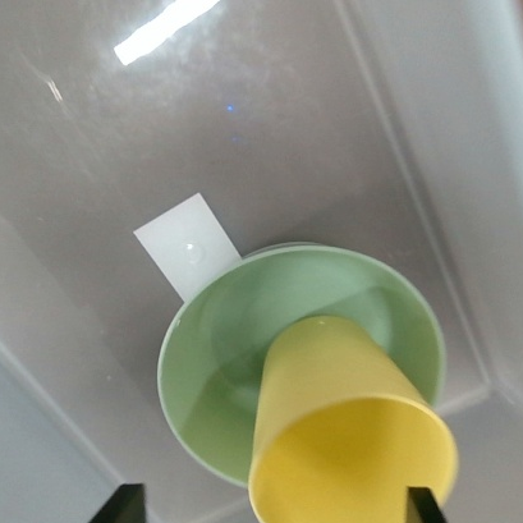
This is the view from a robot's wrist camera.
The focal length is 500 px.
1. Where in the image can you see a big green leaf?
not in the image
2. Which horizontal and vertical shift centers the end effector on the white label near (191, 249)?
44 millimeters left; 85 millimeters up
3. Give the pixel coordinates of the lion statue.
not found
